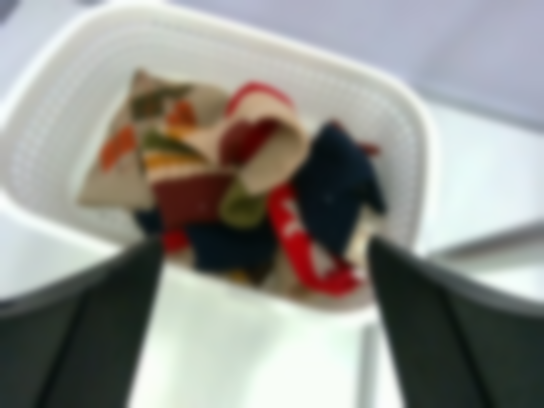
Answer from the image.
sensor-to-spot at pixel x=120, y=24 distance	323 millimeters.
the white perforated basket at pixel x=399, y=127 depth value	326 millimeters.
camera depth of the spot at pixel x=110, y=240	310 millimeters.
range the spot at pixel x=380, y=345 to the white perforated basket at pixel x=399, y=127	204 millimeters.
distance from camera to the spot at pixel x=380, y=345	290 millimeters.
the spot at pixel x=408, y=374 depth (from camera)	109 millimeters.
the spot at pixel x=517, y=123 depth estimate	439 millimeters.
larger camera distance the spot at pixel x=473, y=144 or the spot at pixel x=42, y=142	The spot at pixel x=473, y=144.
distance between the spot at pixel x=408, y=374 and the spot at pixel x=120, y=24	372 millimeters.
